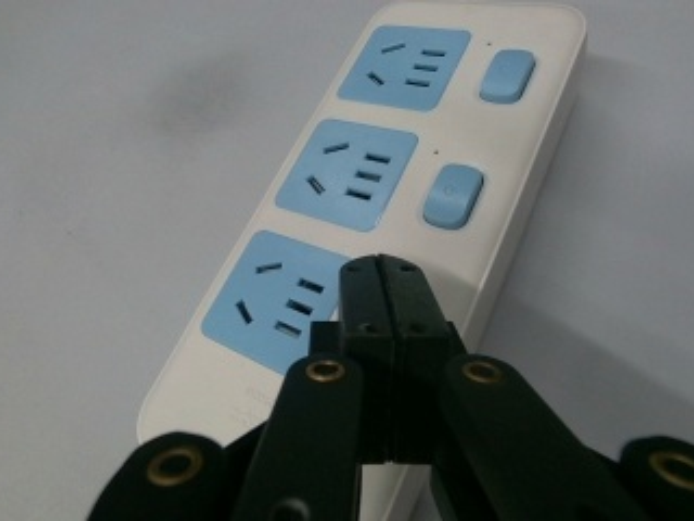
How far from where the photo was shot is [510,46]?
0.140 meters

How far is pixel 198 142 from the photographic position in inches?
8.07

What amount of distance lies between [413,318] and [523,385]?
1.9cm

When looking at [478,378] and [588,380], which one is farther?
[588,380]

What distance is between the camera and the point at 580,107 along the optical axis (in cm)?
15.7

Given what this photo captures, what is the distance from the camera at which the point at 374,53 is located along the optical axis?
155mm

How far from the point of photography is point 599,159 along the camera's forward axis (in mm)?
147

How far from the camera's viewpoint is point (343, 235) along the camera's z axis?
4.97 inches

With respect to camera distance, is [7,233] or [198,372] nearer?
[198,372]

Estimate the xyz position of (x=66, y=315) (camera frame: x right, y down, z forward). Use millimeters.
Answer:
(-112, 22, 183)

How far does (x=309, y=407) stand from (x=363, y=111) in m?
0.106

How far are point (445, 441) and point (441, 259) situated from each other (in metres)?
0.053

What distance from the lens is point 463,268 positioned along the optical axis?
0.113 m

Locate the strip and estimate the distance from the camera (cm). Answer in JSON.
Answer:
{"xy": [532, 163], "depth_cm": 12.2}

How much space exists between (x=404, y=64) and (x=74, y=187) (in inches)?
6.49

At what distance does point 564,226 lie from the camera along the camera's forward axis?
5.53 inches

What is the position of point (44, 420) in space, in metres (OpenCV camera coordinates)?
(-0.108, 0.057, 0.163)

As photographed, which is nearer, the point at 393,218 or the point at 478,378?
the point at 478,378
